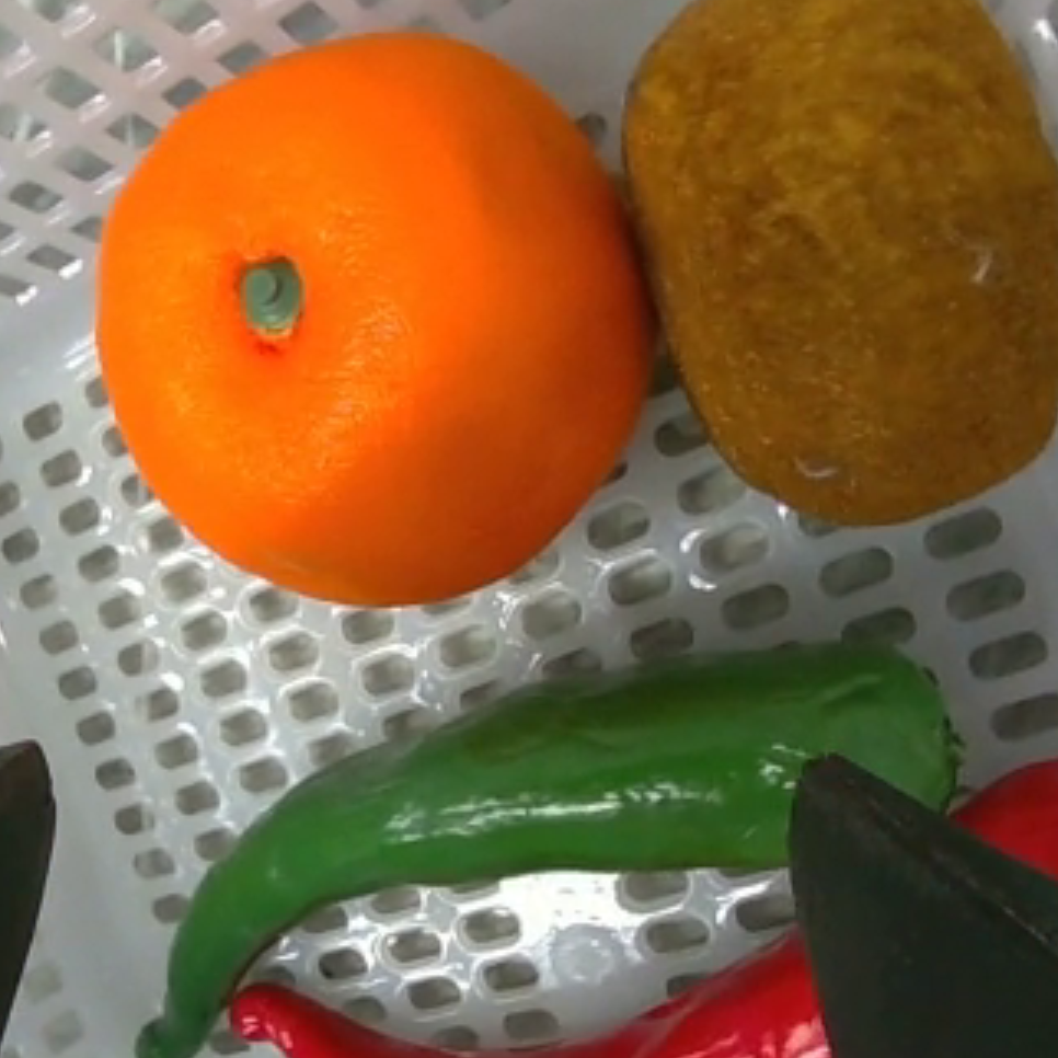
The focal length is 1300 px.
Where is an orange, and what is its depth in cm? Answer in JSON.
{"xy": [376, 320], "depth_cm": 15.0}
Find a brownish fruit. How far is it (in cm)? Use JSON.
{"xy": [842, 172], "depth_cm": 13.4}
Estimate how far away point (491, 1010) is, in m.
0.229
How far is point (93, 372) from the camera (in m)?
0.236
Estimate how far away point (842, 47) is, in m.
0.136
